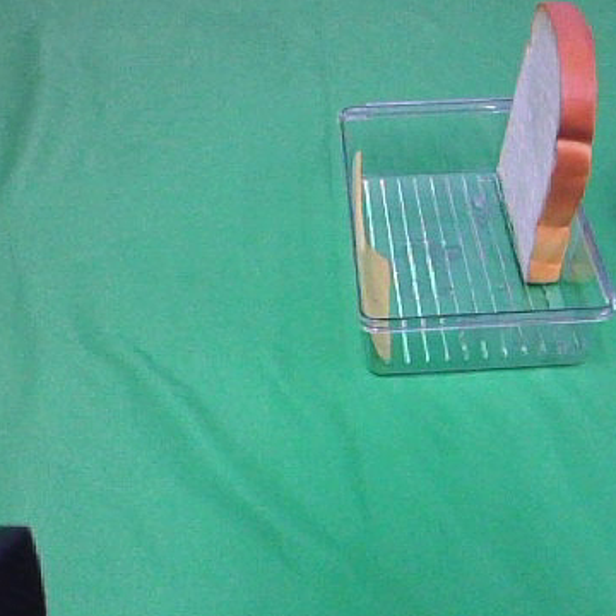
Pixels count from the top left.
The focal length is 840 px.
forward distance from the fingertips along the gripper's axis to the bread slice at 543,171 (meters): 0.363
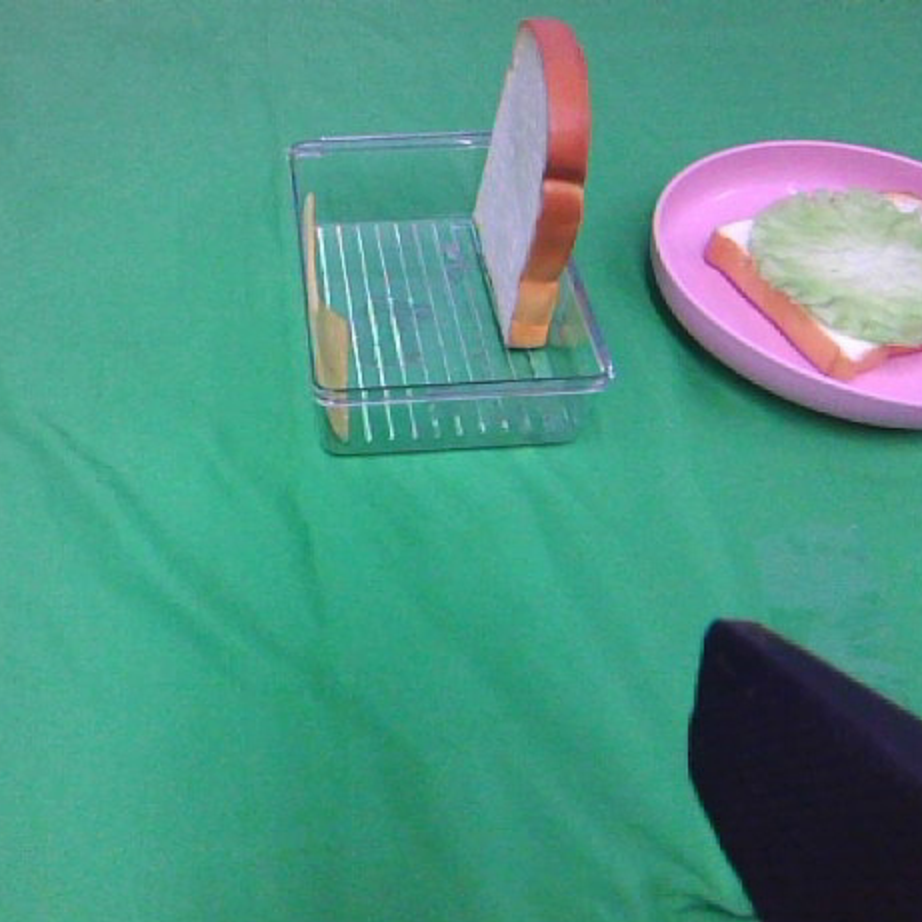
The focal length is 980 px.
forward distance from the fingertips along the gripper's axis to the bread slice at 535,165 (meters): 0.355
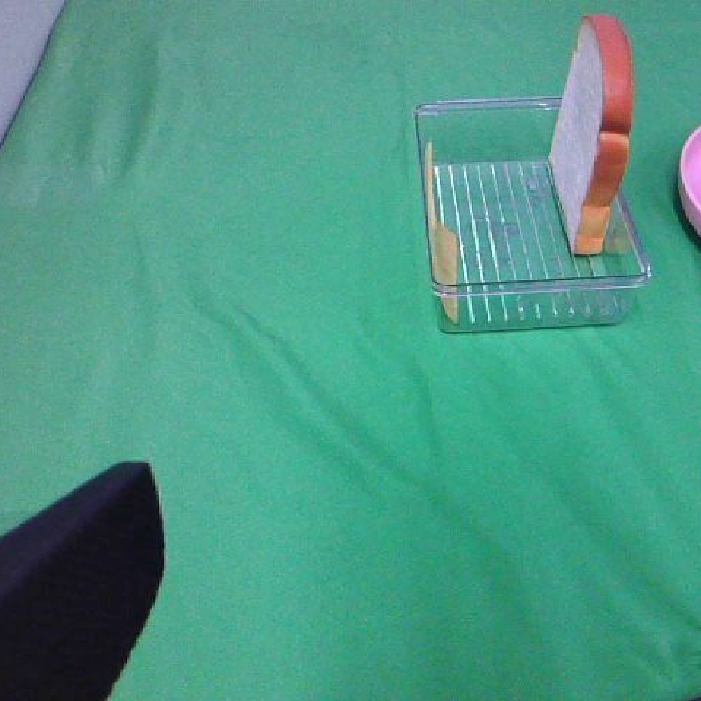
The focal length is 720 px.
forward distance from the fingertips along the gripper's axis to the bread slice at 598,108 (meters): 0.347
